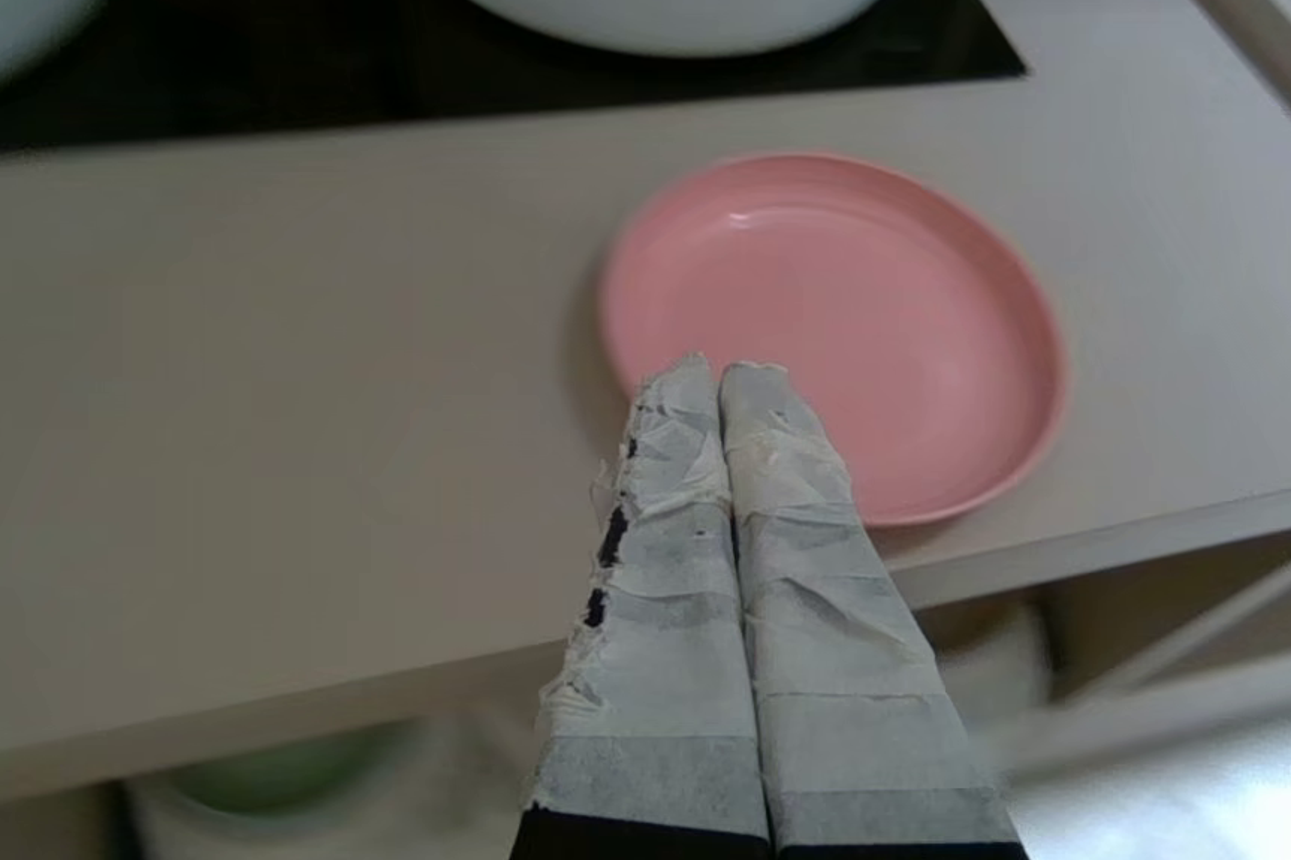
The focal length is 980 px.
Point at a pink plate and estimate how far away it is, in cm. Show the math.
Pixel: (804, 263)
Edges: (639, 212), (1050, 439)
Apparent size = sqrt((1050 - 639)^2 + (439 - 212)^2) = 470 px
True size: about 19.8 cm
Distance from the camera = focal length * true size / apparent size = 980 * 19.8 / 470 = 41.3 cm
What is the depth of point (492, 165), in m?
0.464
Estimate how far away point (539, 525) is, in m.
0.373
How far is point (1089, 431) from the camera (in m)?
0.433
